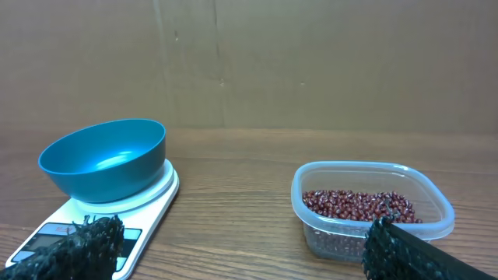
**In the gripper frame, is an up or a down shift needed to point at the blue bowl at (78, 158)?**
Move down.

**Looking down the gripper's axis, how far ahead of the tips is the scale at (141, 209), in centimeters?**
About 20.1 cm.

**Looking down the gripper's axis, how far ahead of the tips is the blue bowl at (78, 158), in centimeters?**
About 27.6 cm.

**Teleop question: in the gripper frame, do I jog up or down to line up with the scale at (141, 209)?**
The gripper should go down.

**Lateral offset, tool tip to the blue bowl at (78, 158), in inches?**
Around 10.6 in left.

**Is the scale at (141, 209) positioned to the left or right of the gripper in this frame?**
From what I can see, left.

